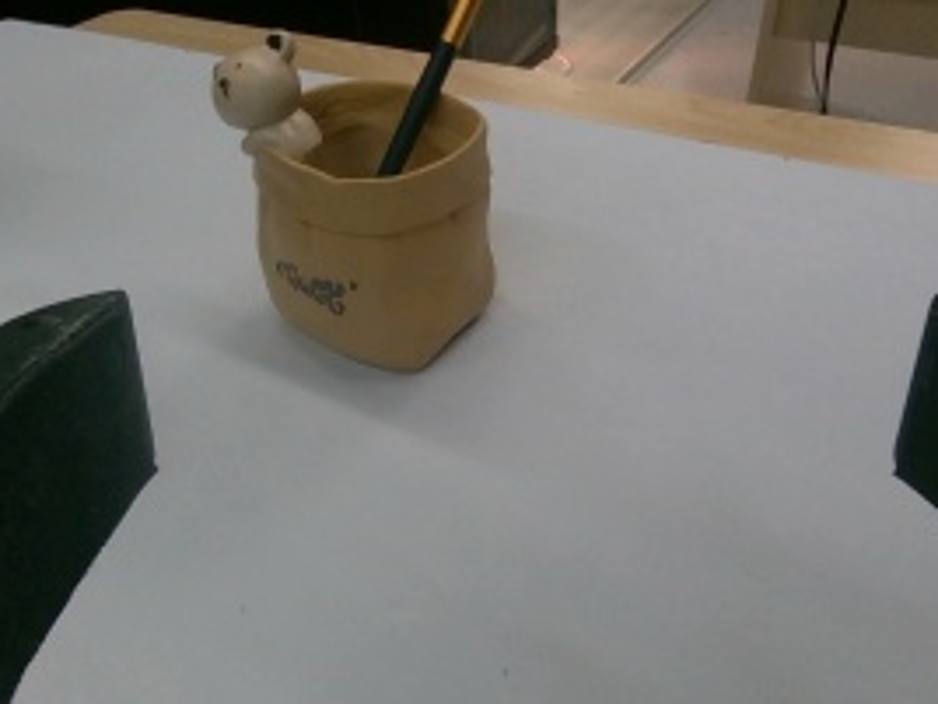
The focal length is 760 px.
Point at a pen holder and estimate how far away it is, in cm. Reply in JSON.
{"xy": [372, 243], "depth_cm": 23.1}
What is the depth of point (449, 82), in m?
0.508
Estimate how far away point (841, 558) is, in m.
0.202
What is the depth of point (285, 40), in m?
0.227
